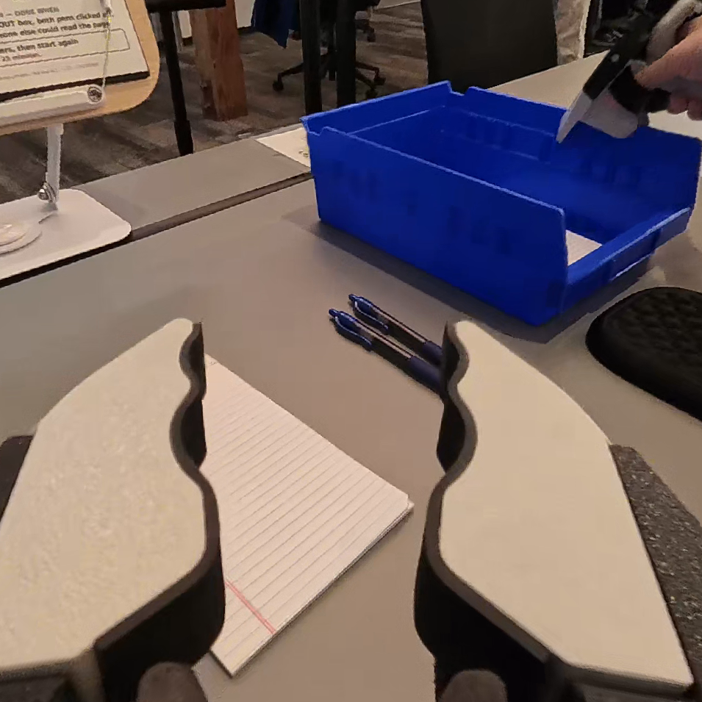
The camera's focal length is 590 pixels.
Find the distance between the spot at pixel (525,55) and the camera.
Answer: I'd estimate 146 centimetres.
How far from the spot at pixel (525,55) is the spot at pixel (362,242)?
Answer: Just about 114 centimetres.
How far away from the viewer does the spot at pixel (434,104) sit?
Answer: About 66 centimetres.
How far is the spot at pixel (82,536) from me, looking through this camera?
Answer: Close to 7 centimetres.
I need to know: is the spot at pixel (497,287) over 40 centimetres from the camera?
Answer: Yes.
How far back is the spot at pixel (548,187) relative to the spot at pixel (626,533), as seen by the camera?
Answer: 54 centimetres.
